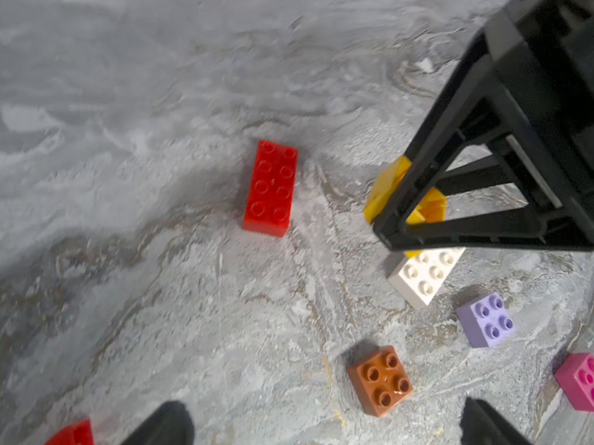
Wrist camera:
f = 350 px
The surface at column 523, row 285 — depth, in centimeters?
30.3 cm.
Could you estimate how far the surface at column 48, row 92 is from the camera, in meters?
0.258 m.
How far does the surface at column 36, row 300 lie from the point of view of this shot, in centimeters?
21.5 cm.
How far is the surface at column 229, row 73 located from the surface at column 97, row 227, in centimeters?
15.5 cm.
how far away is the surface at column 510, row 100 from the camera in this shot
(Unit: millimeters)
103 mm.
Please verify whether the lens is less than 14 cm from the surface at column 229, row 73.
Nope.
